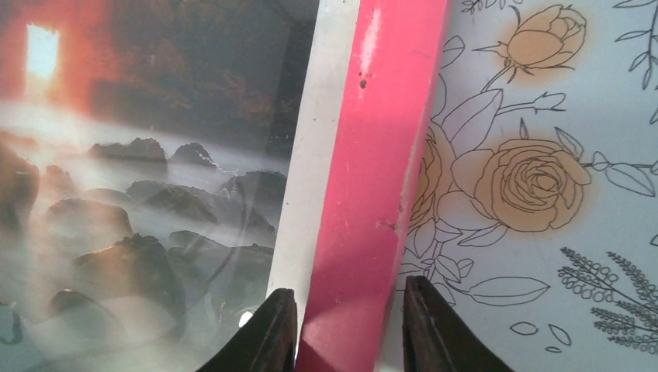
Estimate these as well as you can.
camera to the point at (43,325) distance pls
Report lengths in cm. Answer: 14.5 centimeters.
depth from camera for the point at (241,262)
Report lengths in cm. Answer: 11.9 centimeters.
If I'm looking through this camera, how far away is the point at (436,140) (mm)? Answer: 99 millimeters.
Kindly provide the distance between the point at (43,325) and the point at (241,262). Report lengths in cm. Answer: 10.4 centimeters.
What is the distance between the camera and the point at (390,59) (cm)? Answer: 8.3 centimeters.
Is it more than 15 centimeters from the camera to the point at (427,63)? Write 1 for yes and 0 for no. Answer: 0
